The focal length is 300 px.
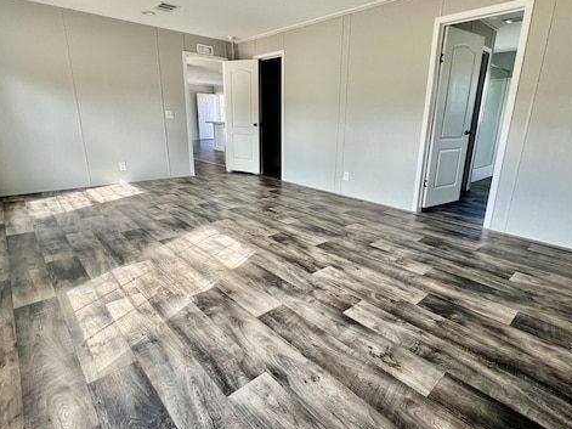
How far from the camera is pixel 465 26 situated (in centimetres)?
391

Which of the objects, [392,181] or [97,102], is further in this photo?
[97,102]

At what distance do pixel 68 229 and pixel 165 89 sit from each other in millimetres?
3143

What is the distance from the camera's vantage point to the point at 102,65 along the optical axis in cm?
478

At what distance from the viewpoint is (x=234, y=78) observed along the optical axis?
604cm

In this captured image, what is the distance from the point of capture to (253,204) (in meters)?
4.24

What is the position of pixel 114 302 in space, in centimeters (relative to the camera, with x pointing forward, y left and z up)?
(208, 111, -57)

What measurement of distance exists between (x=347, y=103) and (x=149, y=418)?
4.22 metres

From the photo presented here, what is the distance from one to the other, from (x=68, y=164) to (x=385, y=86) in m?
4.76

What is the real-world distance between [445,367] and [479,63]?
163 inches

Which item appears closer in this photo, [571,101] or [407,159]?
[571,101]

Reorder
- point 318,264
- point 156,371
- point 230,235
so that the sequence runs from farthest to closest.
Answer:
1. point 230,235
2. point 318,264
3. point 156,371

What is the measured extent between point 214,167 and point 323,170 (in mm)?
3134

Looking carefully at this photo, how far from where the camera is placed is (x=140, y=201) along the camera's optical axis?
14.3ft

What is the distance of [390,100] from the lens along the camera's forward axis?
388cm

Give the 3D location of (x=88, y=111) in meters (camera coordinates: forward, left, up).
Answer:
(4.82, 2.97, 1.57)

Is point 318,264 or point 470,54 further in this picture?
point 470,54

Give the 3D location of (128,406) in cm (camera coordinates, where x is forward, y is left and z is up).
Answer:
(134, 66, -81)

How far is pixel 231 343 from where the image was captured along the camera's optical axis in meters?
1.69

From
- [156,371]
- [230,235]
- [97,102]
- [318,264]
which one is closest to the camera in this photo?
[156,371]

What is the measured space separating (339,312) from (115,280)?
5.42ft

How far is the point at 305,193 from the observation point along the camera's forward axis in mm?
4871

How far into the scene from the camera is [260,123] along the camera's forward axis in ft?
19.7
